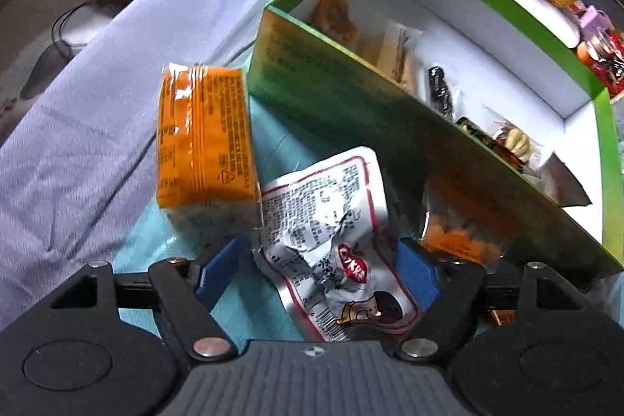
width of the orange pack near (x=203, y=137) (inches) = 1.8
